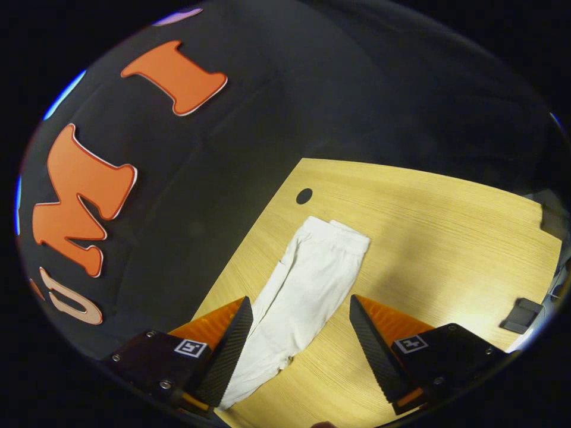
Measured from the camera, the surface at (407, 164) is 62.3 centimetres away.
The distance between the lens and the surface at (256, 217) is 65.0 centimetres.
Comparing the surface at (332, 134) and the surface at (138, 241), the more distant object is the surface at (332, 134).
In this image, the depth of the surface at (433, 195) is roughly 27.6 centimetres.
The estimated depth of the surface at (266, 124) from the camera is 54.6 centimetres.
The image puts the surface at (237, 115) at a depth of 47.5 centimetres.
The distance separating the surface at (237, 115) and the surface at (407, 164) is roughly 65.0 centimetres.
